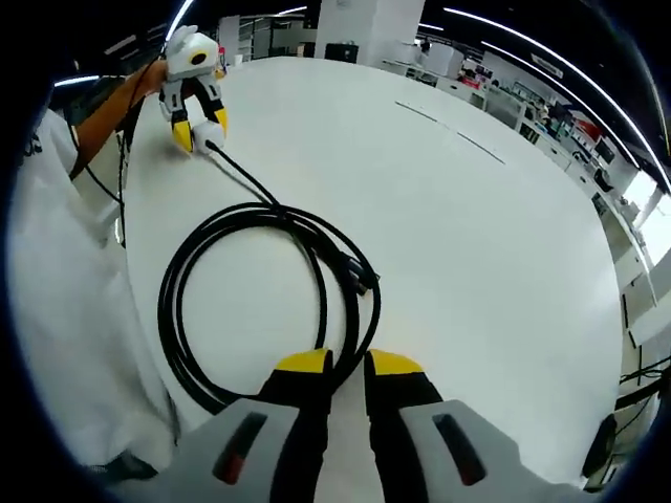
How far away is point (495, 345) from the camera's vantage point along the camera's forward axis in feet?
0.433

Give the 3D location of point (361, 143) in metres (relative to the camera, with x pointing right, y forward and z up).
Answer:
(0.017, 0.271, 0.151)

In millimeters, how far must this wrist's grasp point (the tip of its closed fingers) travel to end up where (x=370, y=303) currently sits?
29

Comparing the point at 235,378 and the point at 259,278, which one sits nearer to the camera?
the point at 235,378

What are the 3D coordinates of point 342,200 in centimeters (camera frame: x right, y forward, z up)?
(-0.5, 19.7, 5.0)

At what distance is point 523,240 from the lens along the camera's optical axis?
0.207m

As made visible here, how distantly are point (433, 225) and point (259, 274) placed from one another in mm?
154

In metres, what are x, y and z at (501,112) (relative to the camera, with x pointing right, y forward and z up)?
(1.343, 1.279, 1.251)

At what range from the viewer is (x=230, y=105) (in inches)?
14.01

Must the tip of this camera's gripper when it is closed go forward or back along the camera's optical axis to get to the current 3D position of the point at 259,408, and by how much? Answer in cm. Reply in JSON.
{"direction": "back", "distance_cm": 7.2}

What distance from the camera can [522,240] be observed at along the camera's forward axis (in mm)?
206

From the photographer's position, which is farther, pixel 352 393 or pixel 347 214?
pixel 347 214

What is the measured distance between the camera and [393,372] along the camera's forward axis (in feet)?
0.274

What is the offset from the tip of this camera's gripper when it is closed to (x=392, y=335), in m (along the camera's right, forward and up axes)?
(0.017, 0.005, 0.004)

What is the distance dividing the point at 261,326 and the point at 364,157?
0.215 meters

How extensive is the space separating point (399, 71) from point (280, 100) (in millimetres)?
2894

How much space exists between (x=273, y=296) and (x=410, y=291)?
0.094m

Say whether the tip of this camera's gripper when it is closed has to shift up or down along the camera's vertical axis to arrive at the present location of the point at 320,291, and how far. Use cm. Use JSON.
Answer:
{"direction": "up", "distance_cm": 3.2}

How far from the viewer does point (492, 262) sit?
17.9 cm

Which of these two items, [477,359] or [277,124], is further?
[277,124]

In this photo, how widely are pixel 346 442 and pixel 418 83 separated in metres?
1.204

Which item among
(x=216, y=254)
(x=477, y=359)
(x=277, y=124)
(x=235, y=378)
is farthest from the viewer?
(x=277, y=124)

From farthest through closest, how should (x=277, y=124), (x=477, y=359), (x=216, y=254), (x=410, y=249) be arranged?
1. (x=277, y=124)
2. (x=410, y=249)
3. (x=216, y=254)
4. (x=477, y=359)

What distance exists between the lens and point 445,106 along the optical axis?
1.743 ft

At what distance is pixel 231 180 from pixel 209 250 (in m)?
0.091

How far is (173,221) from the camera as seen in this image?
161 millimetres

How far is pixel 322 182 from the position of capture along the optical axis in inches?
8.23
